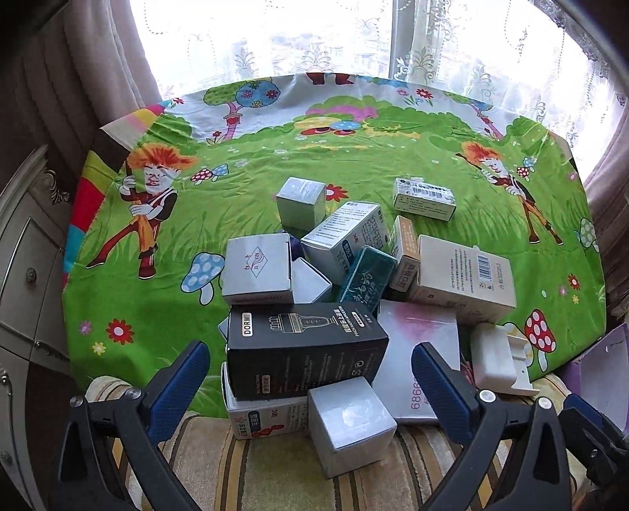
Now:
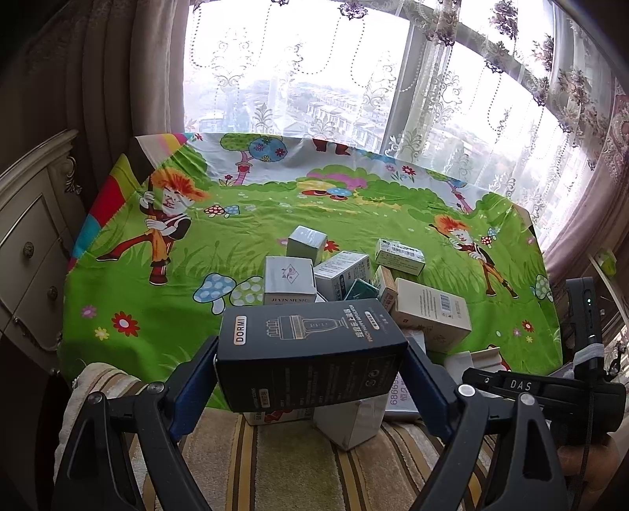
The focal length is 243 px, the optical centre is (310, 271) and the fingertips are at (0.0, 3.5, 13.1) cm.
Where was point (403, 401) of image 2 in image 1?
[425, 404]
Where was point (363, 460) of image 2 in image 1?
[366, 481]
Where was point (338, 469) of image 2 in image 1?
[336, 491]
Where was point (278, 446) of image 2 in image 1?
[269, 463]
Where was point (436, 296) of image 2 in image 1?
[472, 258]
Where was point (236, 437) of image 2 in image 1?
[225, 453]
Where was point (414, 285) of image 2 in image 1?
[442, 245]
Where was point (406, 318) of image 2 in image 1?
[432, 293]
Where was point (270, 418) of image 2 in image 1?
[259, 434]
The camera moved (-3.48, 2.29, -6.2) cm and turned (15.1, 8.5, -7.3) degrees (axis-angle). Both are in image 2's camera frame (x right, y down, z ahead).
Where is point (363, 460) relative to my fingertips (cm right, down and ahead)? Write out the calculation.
In image 1: (366, 481)
Lens distortion: too large to triangulate
Estimated depth ≈ 12.4 cm
Right of the camera ≈ 3.6 cm
Down from the camera ≈ 12.7 cm
Offset = (right, down, depth) − fingertips = (3.6, 12.7, 12.4) − (0.0, 3.5, 13.1) = (3.6, 9.2, -0.7) cm
Is that point where the fingertips would close? no
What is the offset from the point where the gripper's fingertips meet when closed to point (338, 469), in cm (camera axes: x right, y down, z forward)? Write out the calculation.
In image 1: (336, 491)
Lens distortion: too large to triangulate
Estimated depth ≈ 11.6 cm
Right of the camera ≈ 1.8 cm
Down from the camera ≈ 12.6 cm
Offset = (right, down, depth) − fingertips = (1.8, 12.6, 11.6) − (0.0, 3.5, 13.1) = (1.8, 9.1, -1.5) cm
Is that point where the fingertips would close? no
